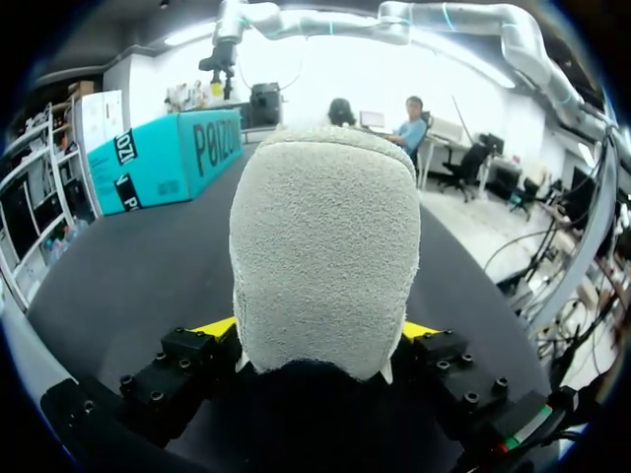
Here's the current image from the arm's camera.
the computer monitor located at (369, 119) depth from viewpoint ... 241.5 cm.
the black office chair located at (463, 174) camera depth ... 233.2 cm.
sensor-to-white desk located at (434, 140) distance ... 232.1 cm.
